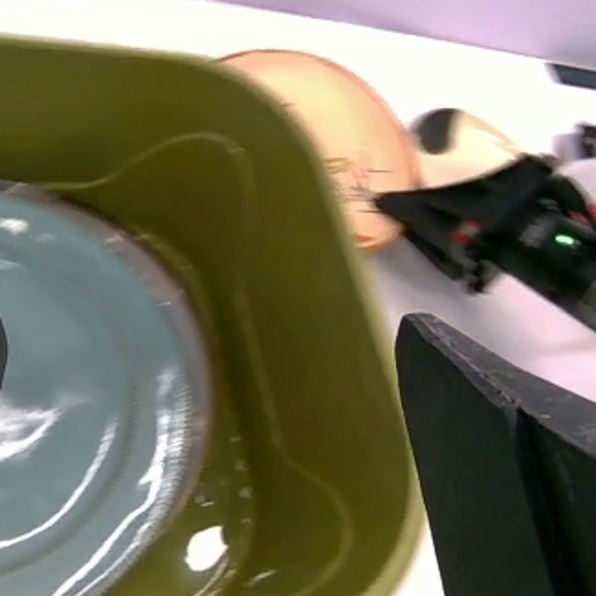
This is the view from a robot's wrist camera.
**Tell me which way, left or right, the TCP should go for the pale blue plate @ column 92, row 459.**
left

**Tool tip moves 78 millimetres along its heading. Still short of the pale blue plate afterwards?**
No.

